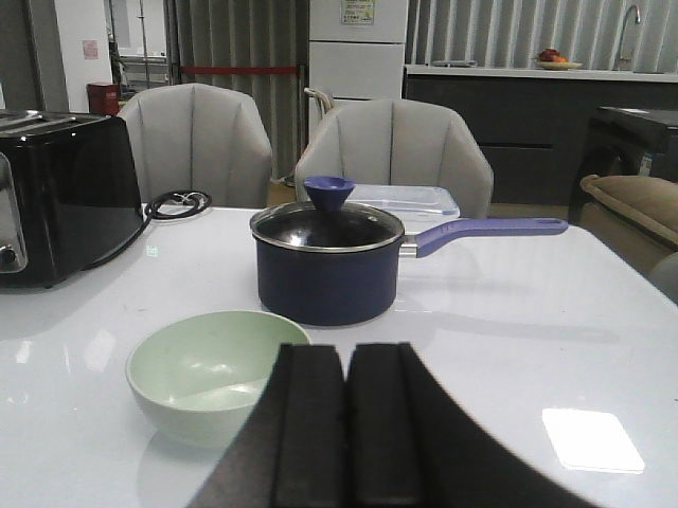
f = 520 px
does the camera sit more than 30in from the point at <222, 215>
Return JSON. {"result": true}
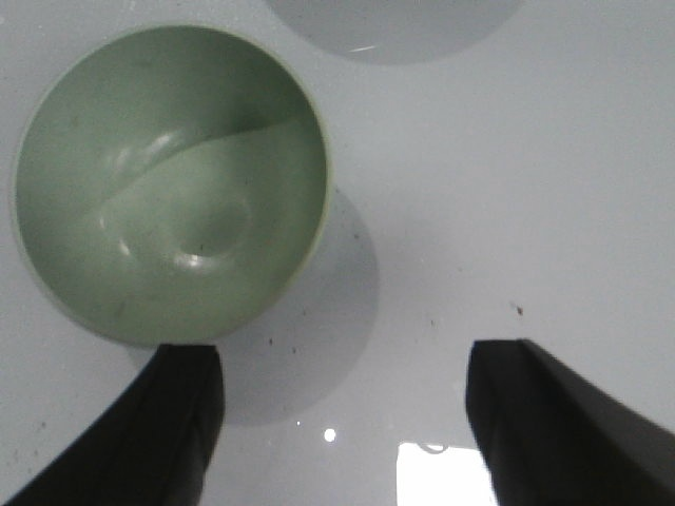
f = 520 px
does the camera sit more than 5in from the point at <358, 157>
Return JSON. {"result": true}
